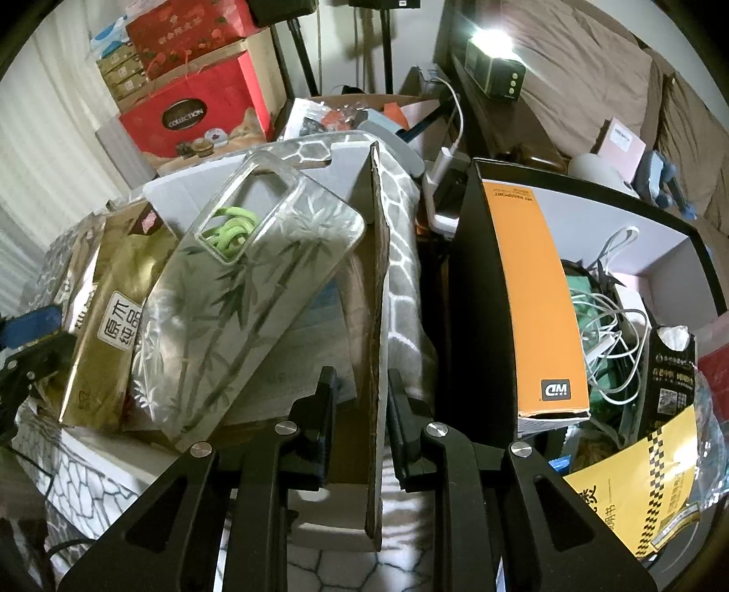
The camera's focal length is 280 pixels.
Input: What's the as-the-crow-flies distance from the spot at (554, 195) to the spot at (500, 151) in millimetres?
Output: 179 millimeters
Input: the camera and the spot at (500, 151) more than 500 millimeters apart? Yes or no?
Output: no
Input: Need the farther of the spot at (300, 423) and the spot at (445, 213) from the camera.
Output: The spot at (445, 213) is further away.
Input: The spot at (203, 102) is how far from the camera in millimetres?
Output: Roughly 381 millimeters from the viewpoint.
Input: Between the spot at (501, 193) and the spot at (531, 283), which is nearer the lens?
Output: Pretty sure it's the spot at (531, 283).
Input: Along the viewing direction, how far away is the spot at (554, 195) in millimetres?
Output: Roughly 143 millimeters.
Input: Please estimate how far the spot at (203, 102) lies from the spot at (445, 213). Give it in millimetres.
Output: Roughly 531 millimeters.
